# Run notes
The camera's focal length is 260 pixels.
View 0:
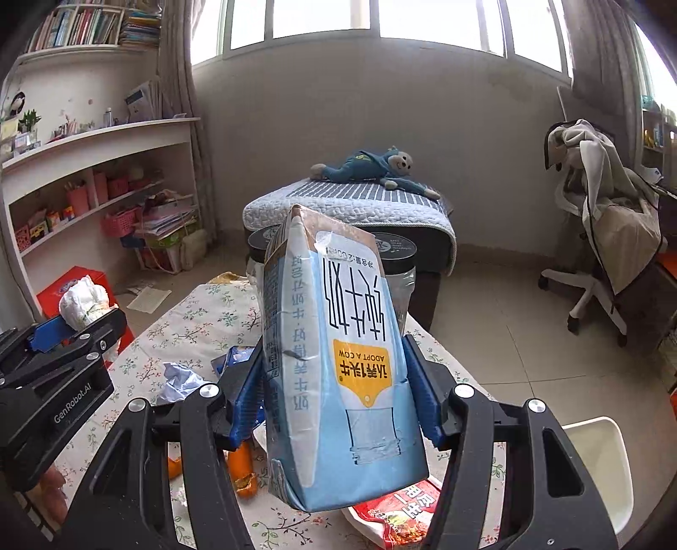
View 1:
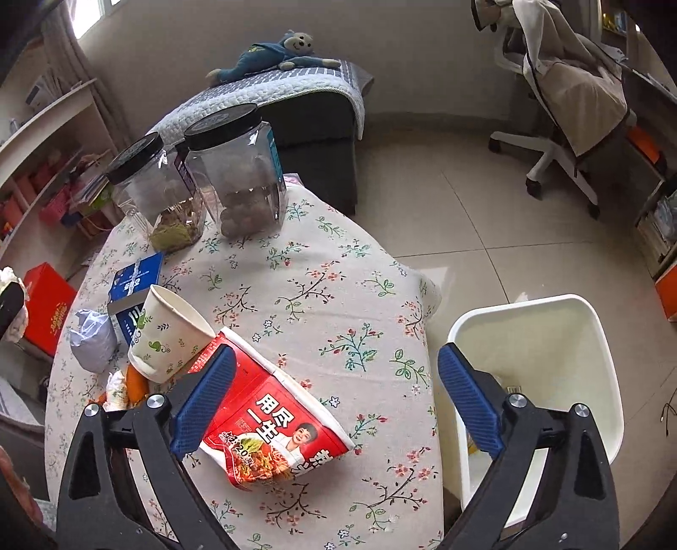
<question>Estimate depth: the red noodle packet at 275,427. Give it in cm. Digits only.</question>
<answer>16.0</answer>
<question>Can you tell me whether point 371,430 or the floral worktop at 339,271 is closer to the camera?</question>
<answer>point 371,430</answer>
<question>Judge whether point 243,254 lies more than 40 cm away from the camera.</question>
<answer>no</answer>
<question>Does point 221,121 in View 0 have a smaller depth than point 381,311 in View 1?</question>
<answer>no</answer>
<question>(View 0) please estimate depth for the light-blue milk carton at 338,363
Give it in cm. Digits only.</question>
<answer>7.8</answer>
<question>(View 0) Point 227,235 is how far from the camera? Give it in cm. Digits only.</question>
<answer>136.3</answer>
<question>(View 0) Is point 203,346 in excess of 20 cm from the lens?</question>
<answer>yes</answer>
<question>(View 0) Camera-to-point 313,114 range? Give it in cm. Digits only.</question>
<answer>100.3</answer>
